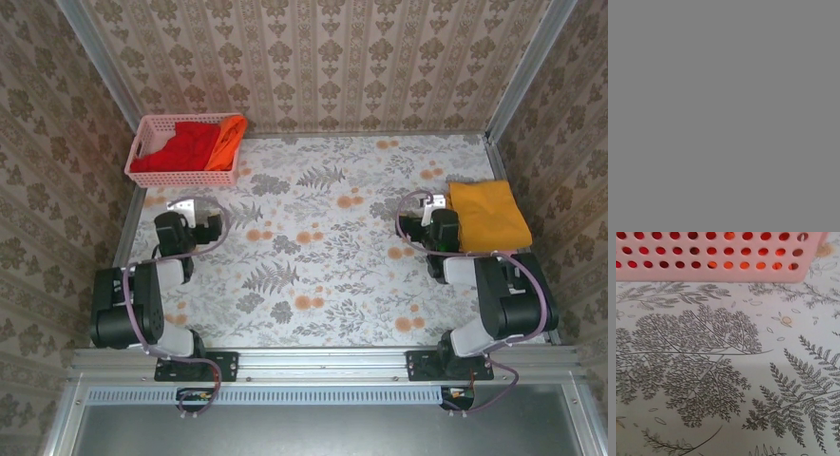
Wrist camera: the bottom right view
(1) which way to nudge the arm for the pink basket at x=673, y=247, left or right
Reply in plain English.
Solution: Left, judging by the image.
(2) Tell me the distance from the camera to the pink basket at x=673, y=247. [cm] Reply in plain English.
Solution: It's roughly 20.7 cm from the lens.
